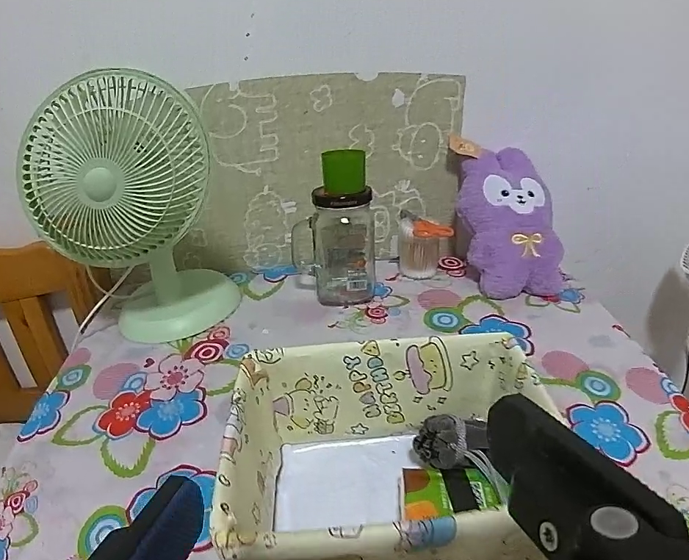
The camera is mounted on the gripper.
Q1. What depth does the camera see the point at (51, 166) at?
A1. about 37cm

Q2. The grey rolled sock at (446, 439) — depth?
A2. about 28cm

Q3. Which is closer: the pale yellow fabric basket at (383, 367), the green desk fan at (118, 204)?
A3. the pale yellow fabric basket

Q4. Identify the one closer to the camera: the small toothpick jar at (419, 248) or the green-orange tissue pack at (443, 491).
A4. the green-orange tissue pack

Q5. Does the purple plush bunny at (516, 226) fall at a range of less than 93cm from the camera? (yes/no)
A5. yes

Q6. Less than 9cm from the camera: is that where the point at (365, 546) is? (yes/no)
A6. no

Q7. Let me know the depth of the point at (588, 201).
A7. about 68cm

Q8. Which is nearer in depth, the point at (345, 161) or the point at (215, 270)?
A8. the point at (345, 161)

